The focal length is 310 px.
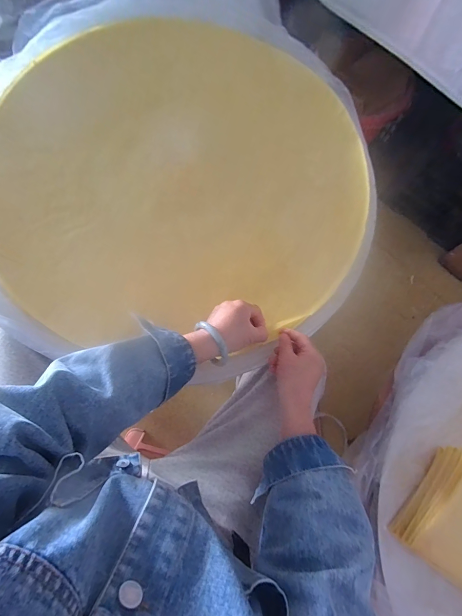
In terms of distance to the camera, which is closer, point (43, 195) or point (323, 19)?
point (43, 195)

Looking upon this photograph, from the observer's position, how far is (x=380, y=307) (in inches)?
44.09

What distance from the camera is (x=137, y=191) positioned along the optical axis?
1.824ft

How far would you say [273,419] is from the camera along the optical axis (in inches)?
18.22

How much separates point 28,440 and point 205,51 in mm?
803

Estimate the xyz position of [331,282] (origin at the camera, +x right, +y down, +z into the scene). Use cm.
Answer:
(16.6, -3.8, 52.7)

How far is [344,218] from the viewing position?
1.856 feet

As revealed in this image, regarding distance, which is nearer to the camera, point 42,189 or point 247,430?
point 247,430

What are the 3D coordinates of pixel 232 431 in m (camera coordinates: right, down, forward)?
(0.001, 0.199, 0.473)

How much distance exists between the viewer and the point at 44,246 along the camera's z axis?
0.506 meters

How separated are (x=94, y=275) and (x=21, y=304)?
12.2 cm

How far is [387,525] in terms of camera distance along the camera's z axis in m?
0.482

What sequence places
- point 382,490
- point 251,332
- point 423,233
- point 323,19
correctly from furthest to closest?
point 423,233
point 323,19
point 382,490
point 251,332

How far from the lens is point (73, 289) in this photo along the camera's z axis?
503 mm

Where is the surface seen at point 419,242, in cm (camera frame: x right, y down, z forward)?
(69.4, -23.2, 119.7)

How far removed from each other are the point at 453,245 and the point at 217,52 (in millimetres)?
948

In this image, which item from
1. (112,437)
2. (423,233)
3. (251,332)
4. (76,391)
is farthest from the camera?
(423,233)

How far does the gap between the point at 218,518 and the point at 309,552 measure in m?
0.146

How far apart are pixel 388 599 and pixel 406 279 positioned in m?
0.971

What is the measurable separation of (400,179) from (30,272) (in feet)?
4.184

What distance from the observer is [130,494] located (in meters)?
0.237

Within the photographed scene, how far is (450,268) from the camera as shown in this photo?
3.799ft

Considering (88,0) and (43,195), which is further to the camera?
(88,0)
